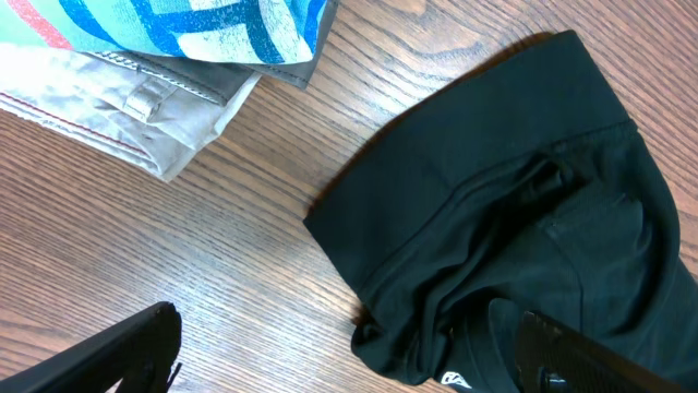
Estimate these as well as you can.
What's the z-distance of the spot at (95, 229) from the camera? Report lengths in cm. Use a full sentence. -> Looking through the camera, the spot at (95, 229) is about 20.7 centimetres away.
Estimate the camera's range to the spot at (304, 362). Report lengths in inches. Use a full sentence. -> The spot at (304, 362) sits 9.7 inches from the camera.
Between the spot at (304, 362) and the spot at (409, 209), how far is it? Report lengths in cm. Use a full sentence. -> The distance separating the spot at (409, 209) and the spot at (304, 362) is roughly 13.3 centimetres.
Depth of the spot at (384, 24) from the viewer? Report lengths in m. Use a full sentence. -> The spot at (384, 24) lies at roughly 0.194 metres from the camera.
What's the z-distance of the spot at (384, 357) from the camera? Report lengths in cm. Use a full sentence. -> The depth of the spot at (384, 357) is 21.9 centimetres.
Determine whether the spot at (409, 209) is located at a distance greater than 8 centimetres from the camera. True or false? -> true
